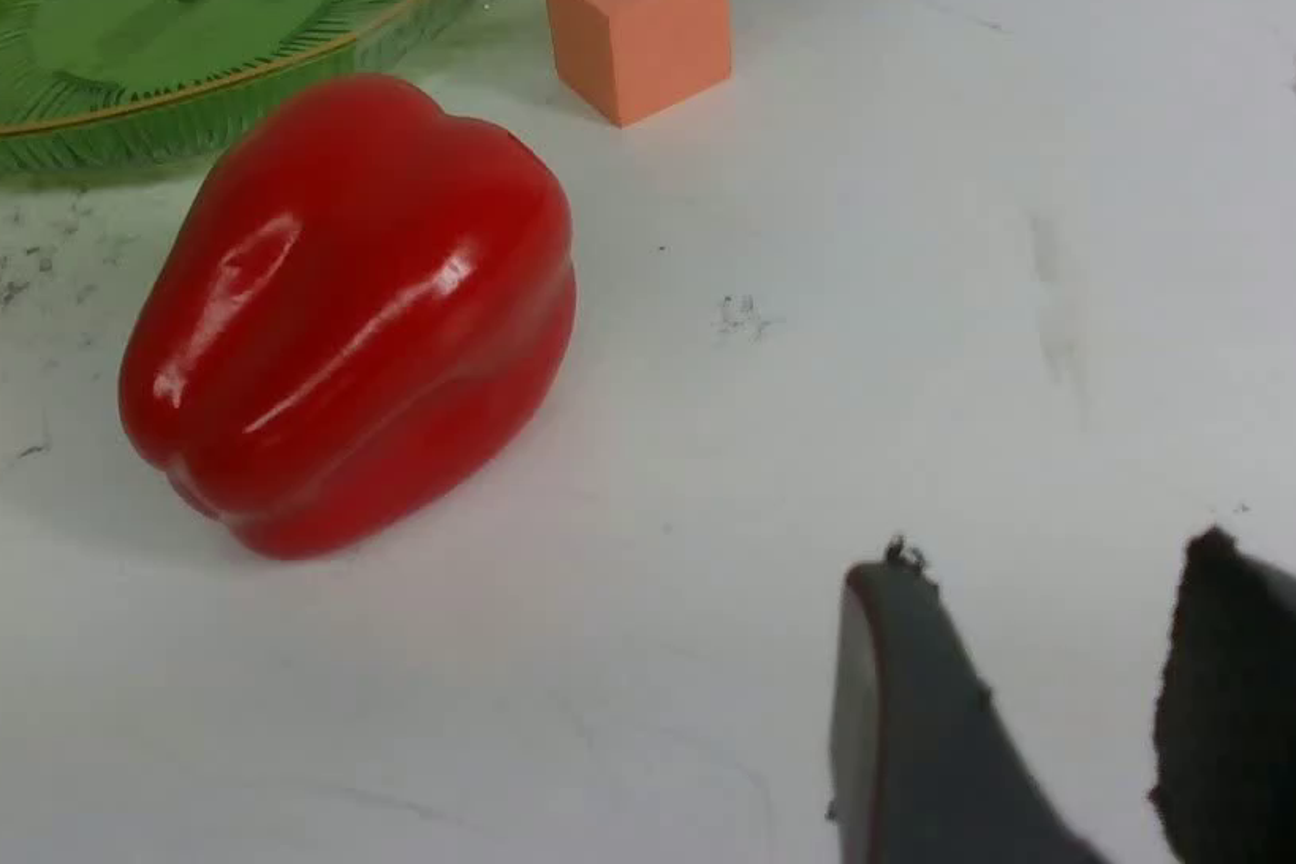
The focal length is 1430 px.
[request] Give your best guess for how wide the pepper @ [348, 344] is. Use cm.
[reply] About 7.7 centimeters, judging by the image.
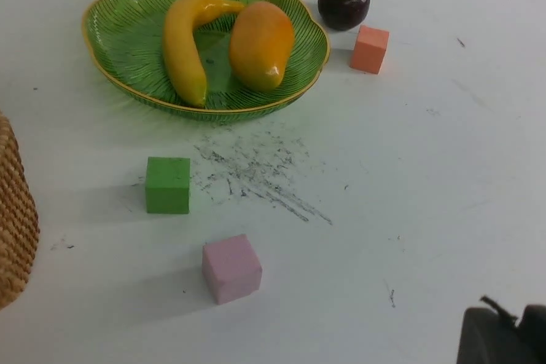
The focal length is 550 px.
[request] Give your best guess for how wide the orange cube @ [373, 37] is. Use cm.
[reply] About 3.4 centimeters, judging by the image.
